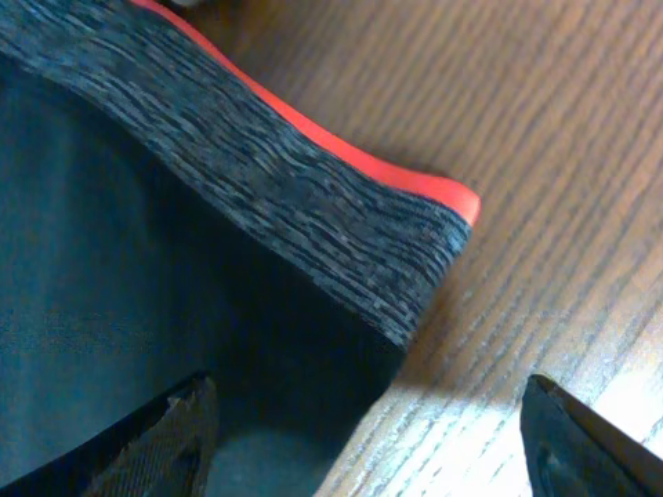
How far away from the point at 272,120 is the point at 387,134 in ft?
0.112

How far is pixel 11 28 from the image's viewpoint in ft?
0.441

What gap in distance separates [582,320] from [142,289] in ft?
0.393

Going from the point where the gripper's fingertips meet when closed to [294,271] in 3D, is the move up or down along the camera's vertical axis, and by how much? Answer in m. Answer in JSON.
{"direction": "up", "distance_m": 0.029}

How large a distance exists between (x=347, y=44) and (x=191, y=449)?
0.386 ft

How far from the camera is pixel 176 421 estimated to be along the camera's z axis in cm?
7.9

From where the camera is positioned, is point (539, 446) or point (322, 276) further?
point (322, 276)

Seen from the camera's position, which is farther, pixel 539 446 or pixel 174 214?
pixel 174 214

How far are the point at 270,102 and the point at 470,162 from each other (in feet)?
0.201

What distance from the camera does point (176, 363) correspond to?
0.122 metres

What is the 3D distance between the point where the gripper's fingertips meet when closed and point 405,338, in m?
0.021

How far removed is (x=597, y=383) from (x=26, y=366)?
16.1 cm

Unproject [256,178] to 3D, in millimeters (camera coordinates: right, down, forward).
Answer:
(-19, -18, 118)

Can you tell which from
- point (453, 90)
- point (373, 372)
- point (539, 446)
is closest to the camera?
point (539, 446)

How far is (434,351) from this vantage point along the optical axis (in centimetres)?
12.9

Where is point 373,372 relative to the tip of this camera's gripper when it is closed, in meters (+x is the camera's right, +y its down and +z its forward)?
(0.002, -0.004, 0.014)

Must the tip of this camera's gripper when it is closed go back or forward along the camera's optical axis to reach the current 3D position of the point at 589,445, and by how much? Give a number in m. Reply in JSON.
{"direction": "back", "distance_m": 0.030}

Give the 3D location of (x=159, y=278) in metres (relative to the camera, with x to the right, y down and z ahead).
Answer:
(-0.044, 0.008, 0.121)

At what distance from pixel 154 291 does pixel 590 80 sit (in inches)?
5.25

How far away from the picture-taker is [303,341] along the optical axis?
0.111m

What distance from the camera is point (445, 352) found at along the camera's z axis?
0.422 ft

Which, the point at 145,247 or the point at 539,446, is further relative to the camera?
the point at 145,247

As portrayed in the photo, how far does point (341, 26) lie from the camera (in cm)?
13.9

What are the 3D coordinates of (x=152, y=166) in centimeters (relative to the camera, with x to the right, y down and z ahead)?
(-4.5, -2.1, 11.9)

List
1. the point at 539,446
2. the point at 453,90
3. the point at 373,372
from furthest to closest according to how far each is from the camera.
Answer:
1. the point at 453,90
2. the point at 373,372
3. the point at 539,446

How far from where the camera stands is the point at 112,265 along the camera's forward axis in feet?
0.407

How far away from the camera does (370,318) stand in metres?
0.106
